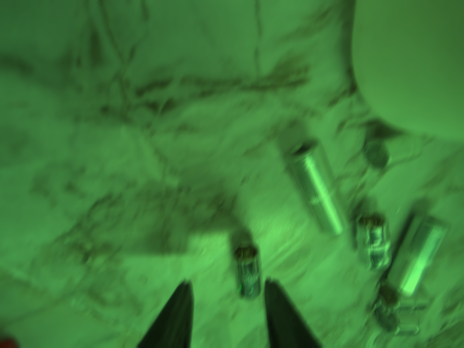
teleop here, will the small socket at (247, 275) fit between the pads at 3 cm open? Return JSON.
{"value": true}
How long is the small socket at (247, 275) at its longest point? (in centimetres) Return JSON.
{"value_cm": 3.0}
